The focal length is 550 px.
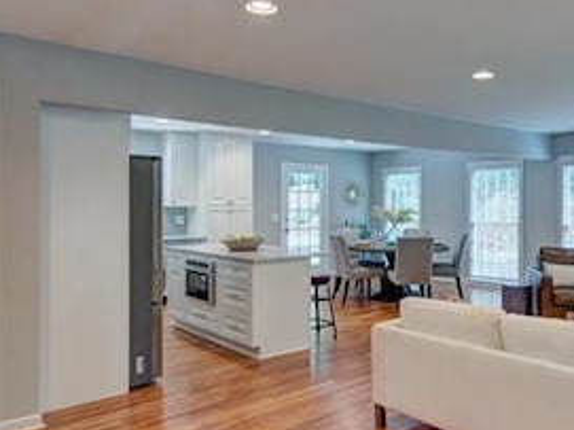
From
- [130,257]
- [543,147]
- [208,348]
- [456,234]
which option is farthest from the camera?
[456,234]

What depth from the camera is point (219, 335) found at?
5723mm

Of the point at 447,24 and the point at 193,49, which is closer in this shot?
the point at 447,24

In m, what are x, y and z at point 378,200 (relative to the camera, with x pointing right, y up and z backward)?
(1.79, 0.30, -10.38)

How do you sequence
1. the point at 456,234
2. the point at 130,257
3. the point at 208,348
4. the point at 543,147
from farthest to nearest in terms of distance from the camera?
the point at 456,234
the point at 543,147
the point at 208,348
the point at 130,257

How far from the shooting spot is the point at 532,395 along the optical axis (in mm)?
2613

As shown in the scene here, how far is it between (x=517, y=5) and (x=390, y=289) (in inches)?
227

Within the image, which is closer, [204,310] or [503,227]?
[204,310]

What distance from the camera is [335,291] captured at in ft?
25.1

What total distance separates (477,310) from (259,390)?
194cm

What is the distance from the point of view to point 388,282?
7.85m

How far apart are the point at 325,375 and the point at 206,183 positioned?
12.7 ft

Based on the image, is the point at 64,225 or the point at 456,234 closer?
the point at 64,225

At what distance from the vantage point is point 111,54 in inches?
154

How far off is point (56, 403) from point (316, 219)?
615cm

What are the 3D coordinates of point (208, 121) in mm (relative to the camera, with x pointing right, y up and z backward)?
(-573, 736, -4432)

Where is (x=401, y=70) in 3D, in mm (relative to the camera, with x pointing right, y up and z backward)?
(888, 1100, -4085)

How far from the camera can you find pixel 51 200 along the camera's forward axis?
399cm

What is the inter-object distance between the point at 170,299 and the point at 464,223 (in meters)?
4.94

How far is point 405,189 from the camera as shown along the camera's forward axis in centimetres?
994

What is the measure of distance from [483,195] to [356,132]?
14.3ft

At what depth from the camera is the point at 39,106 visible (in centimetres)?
373

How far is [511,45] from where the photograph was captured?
3313 millimetres
